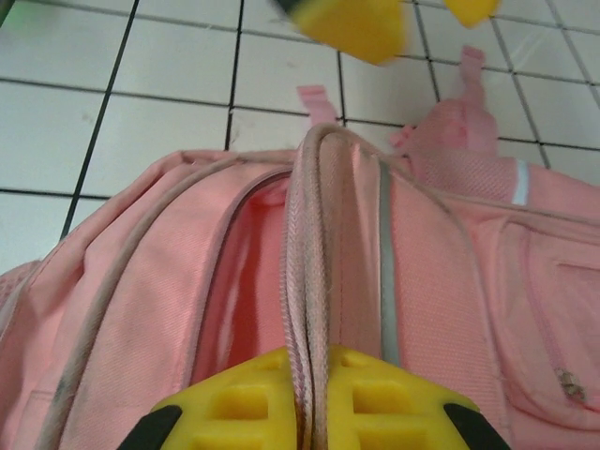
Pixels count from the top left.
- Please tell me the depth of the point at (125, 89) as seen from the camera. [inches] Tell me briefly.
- Roughly 12.1 inches.
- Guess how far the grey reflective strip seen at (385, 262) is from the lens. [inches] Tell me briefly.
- The grey reflective strip seen at (385, 262) sits about 6.0 inches away.
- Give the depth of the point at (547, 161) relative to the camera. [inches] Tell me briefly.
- 14.0 inches or so.
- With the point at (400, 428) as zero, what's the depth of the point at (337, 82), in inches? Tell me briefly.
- It's 11.7 inches farther away.
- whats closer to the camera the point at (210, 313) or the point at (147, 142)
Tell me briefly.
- The point at (210, 313) is closer.
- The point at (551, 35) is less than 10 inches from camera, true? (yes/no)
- no
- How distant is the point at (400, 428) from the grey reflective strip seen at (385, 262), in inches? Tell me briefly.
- Roughly 3.9 inches.
